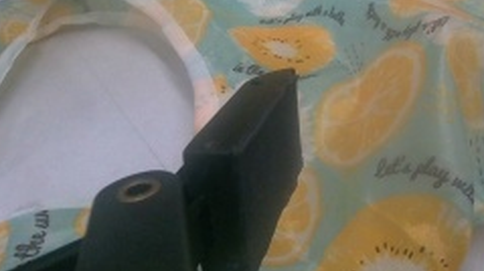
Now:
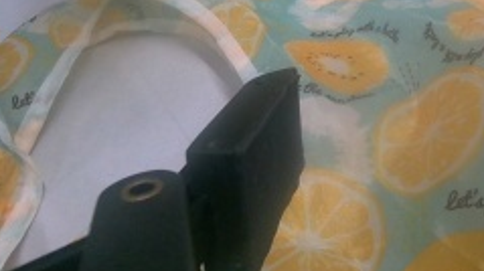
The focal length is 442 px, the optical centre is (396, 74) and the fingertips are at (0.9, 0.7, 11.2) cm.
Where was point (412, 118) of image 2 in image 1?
[354, 96]
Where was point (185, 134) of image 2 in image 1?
[132, 124]
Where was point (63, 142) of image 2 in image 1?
[4, 137]
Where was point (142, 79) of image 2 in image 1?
[88, 72]
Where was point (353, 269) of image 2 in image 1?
[288, 241]
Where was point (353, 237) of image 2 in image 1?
[290, 211]
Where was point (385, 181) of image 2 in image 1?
[325, 156]
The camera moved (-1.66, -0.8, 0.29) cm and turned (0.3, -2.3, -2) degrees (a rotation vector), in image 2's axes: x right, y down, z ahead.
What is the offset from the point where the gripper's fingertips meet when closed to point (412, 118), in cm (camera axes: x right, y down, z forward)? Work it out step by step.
Same point in image 1: (354, 96)
Lens distortion: small
With the camera's turn undone = (354, 96) rotated by (-0.3, 2.3, 2) degrees = (371, 97)
Parallax in x = 371 - 412 = -41 px
Pixels from centre = 371 - 396 = -25 px
Depth = (focal length * move right - pixels from centre * move ahead) / parallax = (442 * (-1.66) - (-25) * 0.29) / (-41) = (-733.72 - (-7.25)) / (-41) = -726.47 / (-41) = 17.7 cm
Right of the camera = (x - centre x) * depth / focal length = (412 - 396) * 17.7 / 442 = 0.6 cm
Down from the camera = (y - centre y) * depth / focal length = (118 - 74) * 17.7 / 442 = 1.8 cm
From the fingertips = (right, down, depth) - fingertips = (0.6, 1.8, 17.7) - (0.9, 0.7, 11.2) = (-0.3, 1.1, 6.5) cm
Between the fingers? no
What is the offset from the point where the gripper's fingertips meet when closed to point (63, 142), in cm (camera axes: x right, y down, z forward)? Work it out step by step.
Same point in image 1: (4, 137)
Lens distortion: small
With the camera's turn undone = (4, 137) rotated by (-0.3, 2.3, 2) degrees = (32, 124)
Parallax in x = 32 - 63 = -31 px
Pixels from centre = 32 - 396 = -364 px
Depth = (focal length * move right - pixels from centre * move ahead) / parallax = (442 * (-1.66) - (-364) * 0.29) / (-31) = (-733.72 - (-105.56)) / (-31) = -628.16 / (-31) = 20.3 cm
Right of the camera = (x - centre x) * depth / focal length = (63 - 396) * 20.3 / 442 = -15.3 cm
Down from the camera = (y - centre y) * depth / focal length = (142 - 74) * 20.3 / 442 = 3.1 cm
From the fingertips = (right, down, depth) - fingertips = (-15.3, 3.1, 20.3) - (0.9, 0.7, 11.2) = (-16.2, 2.4, 9.1) cm
Between the fingers? no
